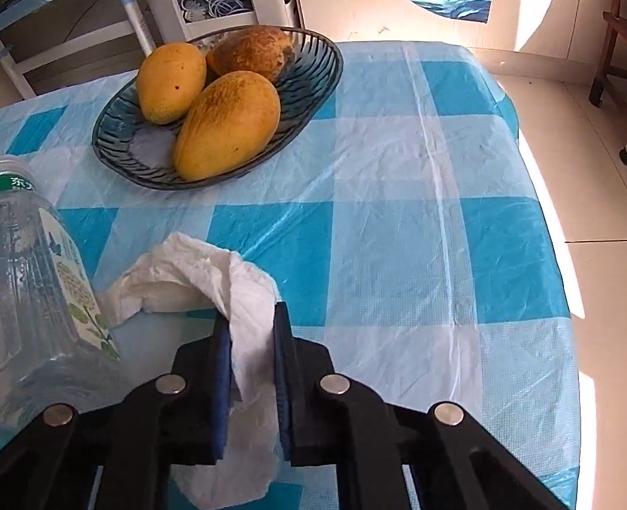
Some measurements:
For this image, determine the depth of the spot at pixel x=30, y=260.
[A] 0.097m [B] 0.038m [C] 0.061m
[A]
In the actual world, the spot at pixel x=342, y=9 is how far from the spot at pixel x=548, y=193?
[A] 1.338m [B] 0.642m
[B]
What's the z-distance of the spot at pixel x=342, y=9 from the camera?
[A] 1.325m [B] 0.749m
[B]
